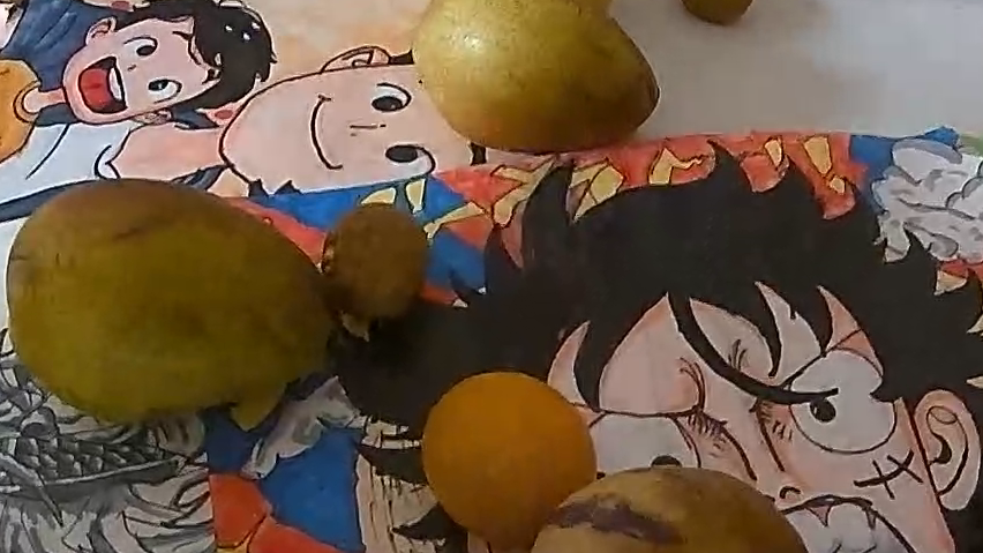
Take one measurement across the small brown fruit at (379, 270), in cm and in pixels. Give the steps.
Real size: about 2.8 cm
Endpoints: (357, 207), (396, 317)
Size in the image = sqrt((396 - 357)^2 + (317 - 207)^2) = 117 px
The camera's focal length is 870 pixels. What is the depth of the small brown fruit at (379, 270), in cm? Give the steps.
Depth = focal length * real size / size in the image = 870 * 2.8 / 117 = 20.8 cm
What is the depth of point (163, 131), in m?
0.240
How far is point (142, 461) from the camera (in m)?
0.169
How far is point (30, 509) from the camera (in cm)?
15.6
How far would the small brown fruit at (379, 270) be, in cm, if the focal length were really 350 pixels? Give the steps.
Depth = focal length * real size / size in the image = 350 * 2.8 / 117 = 8.4 cm
